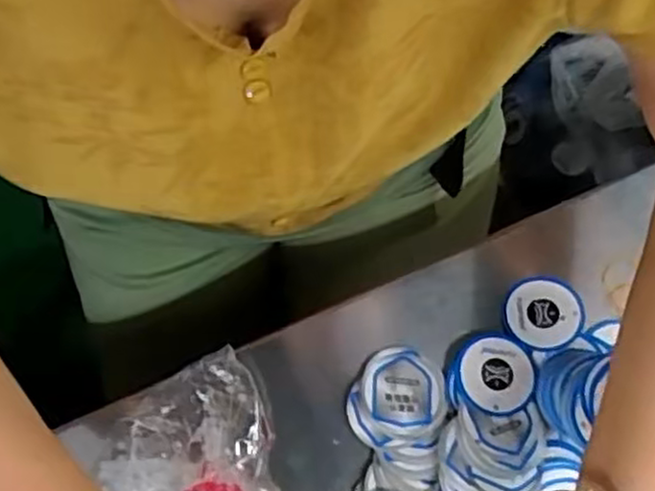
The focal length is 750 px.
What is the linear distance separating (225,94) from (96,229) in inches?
11.95

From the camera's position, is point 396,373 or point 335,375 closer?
point 396,373

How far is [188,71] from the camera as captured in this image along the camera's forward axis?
35.1cm

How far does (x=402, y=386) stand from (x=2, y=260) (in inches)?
16.79

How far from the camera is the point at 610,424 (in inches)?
13.38

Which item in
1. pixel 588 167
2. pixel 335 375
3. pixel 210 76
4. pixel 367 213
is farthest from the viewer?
pixel 588 167

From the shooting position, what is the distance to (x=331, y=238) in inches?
24.86

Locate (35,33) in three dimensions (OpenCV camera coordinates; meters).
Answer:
(-0.111, -0.081, 0.290)

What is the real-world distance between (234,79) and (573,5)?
16.4cm

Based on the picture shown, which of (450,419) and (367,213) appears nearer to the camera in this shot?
(450,419)

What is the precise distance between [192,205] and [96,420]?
0.490ft

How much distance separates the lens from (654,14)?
0.911 feet

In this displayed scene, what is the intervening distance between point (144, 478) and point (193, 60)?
0.242 meters

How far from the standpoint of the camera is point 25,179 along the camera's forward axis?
0.352m

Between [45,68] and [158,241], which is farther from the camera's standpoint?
[158,241]

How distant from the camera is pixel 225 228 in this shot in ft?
1.826

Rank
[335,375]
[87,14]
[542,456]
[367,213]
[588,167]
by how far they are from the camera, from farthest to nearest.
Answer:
[588,167] > [367,213] > [335,375] > [542,456] > [87,14]

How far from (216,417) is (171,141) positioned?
0.182m

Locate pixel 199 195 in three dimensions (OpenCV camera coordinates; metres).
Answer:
(-0.067, -0.026, 0.398)

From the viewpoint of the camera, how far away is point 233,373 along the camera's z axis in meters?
0.441

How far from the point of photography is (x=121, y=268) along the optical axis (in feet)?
2.086

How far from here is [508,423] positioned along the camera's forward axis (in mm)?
439

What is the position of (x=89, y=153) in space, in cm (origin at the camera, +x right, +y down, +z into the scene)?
(-11.1, -4.3, 35.7)
